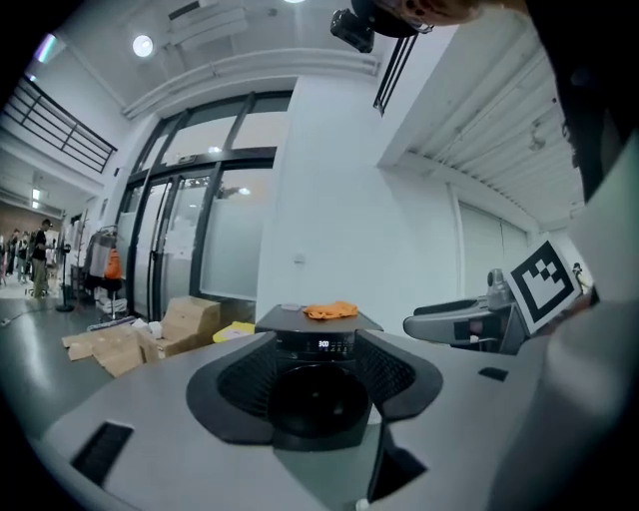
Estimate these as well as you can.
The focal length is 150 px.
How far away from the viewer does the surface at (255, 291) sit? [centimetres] 168.3 cm
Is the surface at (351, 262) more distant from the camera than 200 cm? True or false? false
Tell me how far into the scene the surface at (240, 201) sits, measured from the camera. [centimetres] 182.4 cm
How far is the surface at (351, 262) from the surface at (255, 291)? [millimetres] 1157 mm
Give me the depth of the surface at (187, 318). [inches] 44.3 in
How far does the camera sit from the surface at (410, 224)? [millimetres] 1536 mm
